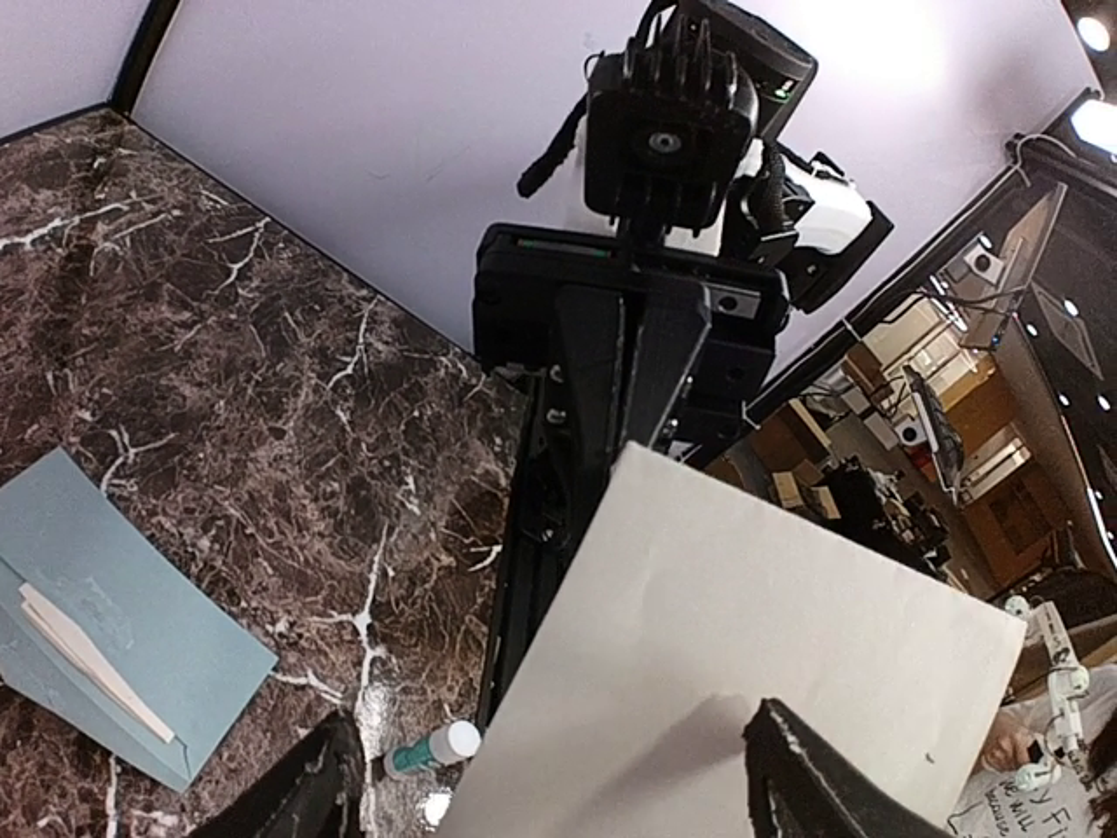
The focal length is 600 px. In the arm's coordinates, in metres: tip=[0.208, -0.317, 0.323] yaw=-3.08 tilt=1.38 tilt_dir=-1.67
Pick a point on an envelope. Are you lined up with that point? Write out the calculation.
Envelope: at (79, 568)
Spot straight below the gripper: (558, 739)
Error right in the picture: about -0.137 m
Error up in the picture: about 0.133 m
Picture right, in the arm's axes = (cos(yaw), sin(yaw)) = (cos(-3.08), sin(-3.08)) = (-0.998, -0.062)
Picture up, in the arm's axes = (-sin(yaw), cos(yaw)) = (0.062, -0.998)
Move = error right * picture right + error up * picture up = -0.137 * (-0.998, -0.062) + 0.133 * (0.062, -0.998) = (0.145, -0.124) m
Goal = tip + move = (0.208, -0.317) + (0.145, -0.124) = (0.353, -0.441) m
Distance to move = sqrt(0.145^2 + (-0.124)^2) = 0.191 m
Lined up (within 0.02 m)? 0.191 >= 0.02, so no
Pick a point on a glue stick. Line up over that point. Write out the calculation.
Glue stick: at (451, 742)
Spot straight below the gripper: (558, 739)
Error right in the picture: about 0.105 m (measured in the arm's xy plane; from this camera angle, the point appears left of the landing spot)
Error up in the picture: about 0.091 m
Picture right, in the arm's axes = (cos(yaw), sin(yaw)) = (cos(-3.08), sin(-3.08)) = (-0.998, -0.062)
Picture up, in the arm's axes = (-sin(yaw), cos(yaw)) = (0.062, -0.998)
Move = error right * picture right + error up * picture up = 0.105 * (-0.998, -0.062) + 0.091 * (0.062, -0.998) = (-0.099, -0.097) m
Goal = tip + move = (0.208, -0.317) + (-0.099, -0.097) = (0.109, -0.414) m
Distance to move = sqrt((-0.099)^2 + (-0.097)^2) = 0.139 m
Lined up already (within 0.02 m)? 0.139 >= 0.02, so no
